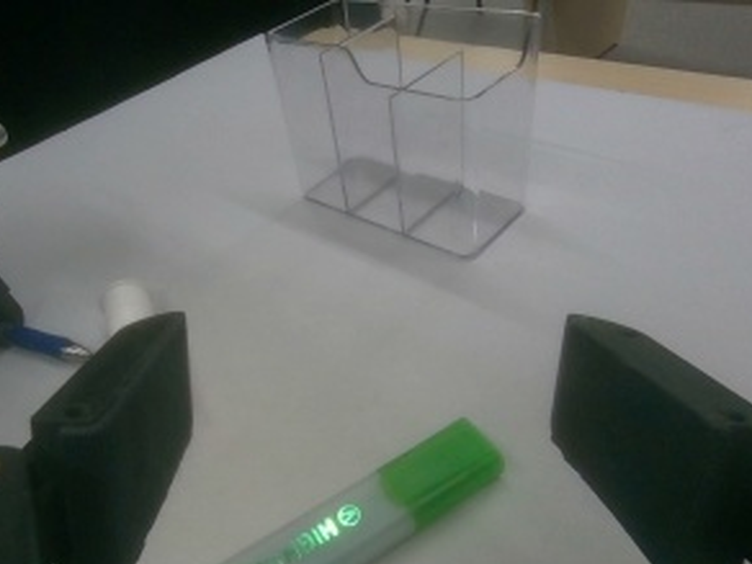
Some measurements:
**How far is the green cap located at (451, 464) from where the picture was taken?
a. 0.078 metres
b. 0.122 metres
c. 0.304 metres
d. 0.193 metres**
d.

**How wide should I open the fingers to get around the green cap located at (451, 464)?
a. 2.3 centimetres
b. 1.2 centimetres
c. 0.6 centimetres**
a.

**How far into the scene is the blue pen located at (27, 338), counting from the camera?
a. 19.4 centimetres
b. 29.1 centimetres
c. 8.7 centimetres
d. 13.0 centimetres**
b.

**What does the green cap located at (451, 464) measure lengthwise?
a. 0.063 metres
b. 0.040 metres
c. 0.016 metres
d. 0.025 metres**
b.

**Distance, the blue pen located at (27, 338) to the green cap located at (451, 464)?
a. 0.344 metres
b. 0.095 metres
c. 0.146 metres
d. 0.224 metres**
d.

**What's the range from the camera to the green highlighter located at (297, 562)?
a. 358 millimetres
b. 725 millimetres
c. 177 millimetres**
c.

